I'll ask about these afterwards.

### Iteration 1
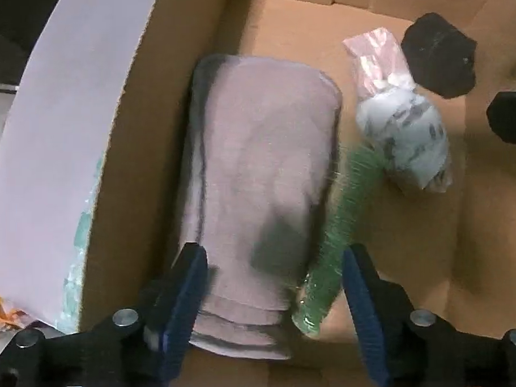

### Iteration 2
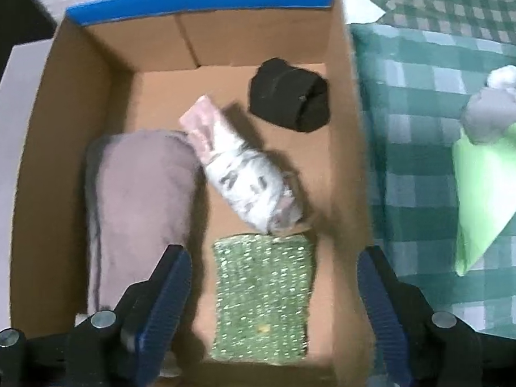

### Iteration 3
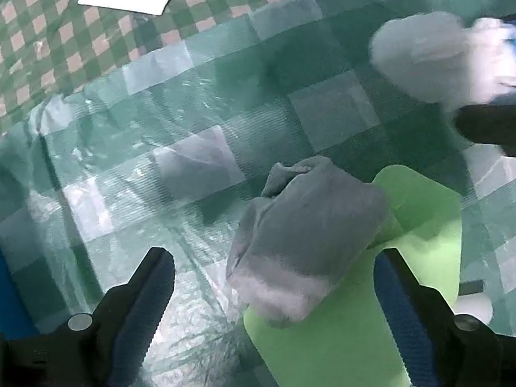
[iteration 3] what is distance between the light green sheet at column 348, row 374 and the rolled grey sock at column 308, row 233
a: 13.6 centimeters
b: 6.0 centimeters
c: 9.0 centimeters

c: 9.0 centimeters

